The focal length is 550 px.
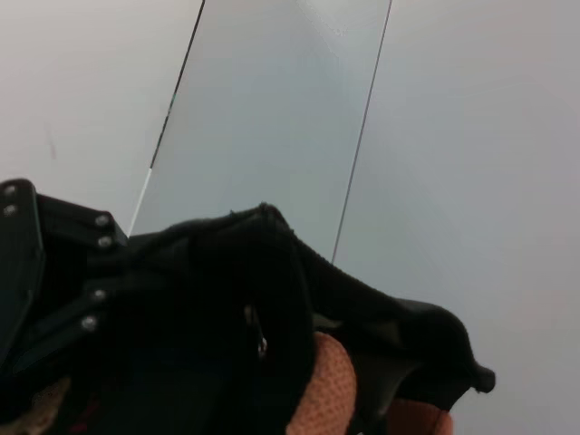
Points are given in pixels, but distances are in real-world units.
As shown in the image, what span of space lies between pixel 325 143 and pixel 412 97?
12.1 cm

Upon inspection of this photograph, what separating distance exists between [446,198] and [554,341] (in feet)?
0.56

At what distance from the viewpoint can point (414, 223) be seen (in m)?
0.59

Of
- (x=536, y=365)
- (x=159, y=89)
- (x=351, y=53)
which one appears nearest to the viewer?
(x=536, y=365)

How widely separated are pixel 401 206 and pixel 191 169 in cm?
36.3

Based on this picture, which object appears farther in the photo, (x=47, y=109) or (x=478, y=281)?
(x=47, y=109)

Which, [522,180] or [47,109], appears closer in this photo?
[522,180]

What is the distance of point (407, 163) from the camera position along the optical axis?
615mm

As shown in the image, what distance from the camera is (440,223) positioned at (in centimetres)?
57.2

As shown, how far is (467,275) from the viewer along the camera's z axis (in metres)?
0.54

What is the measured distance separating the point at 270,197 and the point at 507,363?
0.36 m

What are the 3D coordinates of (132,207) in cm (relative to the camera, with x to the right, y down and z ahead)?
(-29.0, -2.1, 97.8)

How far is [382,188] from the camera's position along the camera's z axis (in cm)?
62.4

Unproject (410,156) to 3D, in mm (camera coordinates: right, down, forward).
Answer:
(128, -70, 616)

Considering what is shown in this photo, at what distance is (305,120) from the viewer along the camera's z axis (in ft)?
2.37

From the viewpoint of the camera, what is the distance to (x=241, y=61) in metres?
0.83

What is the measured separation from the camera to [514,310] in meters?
0.51

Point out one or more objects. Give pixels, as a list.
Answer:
- brown handle [328, 385]
